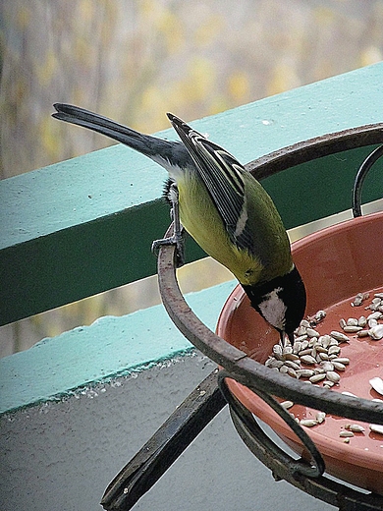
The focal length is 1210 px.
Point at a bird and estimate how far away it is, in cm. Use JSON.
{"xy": [219, 213], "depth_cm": 49.8}
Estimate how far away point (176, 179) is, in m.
0.525
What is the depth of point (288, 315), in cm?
46.0
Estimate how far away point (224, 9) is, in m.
0.673
